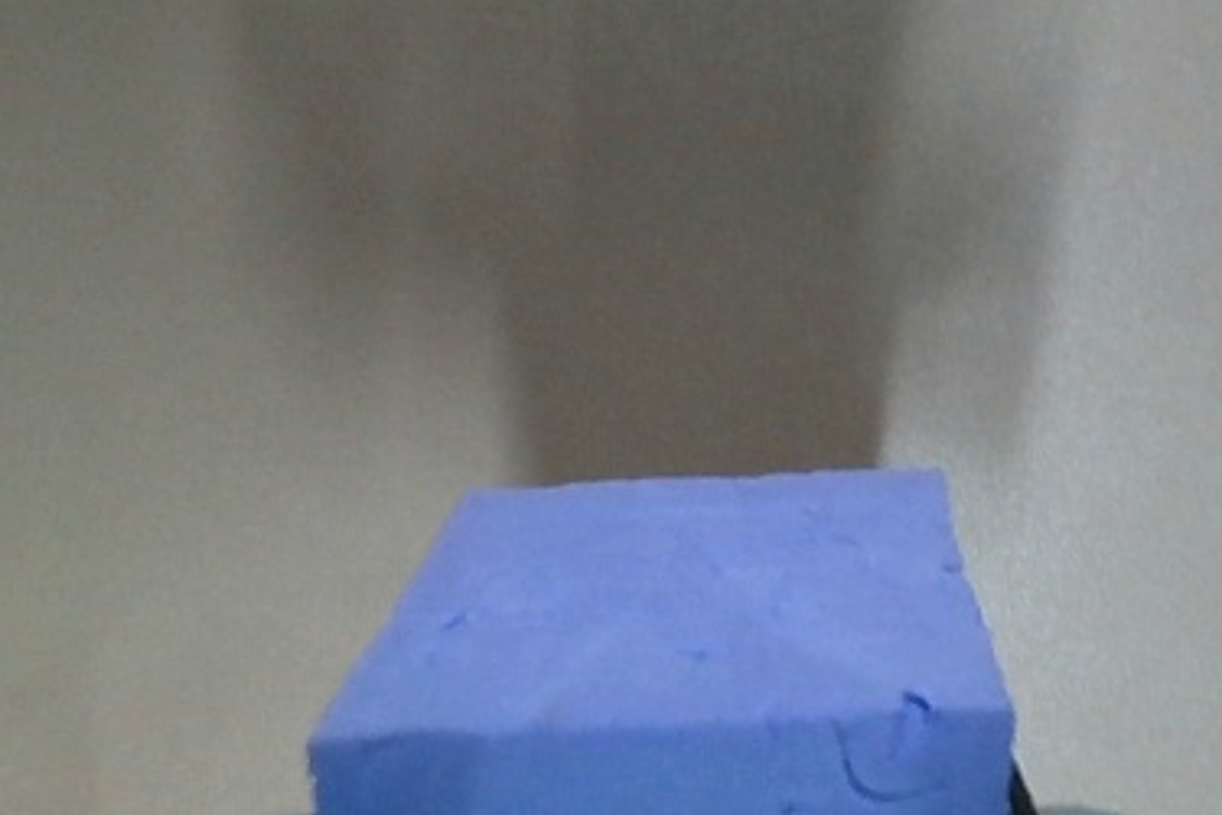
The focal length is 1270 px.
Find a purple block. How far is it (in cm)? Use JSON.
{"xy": [659, 764], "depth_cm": 10.2}
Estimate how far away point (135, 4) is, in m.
0.22
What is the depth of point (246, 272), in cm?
22.6
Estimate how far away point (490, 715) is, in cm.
10.3
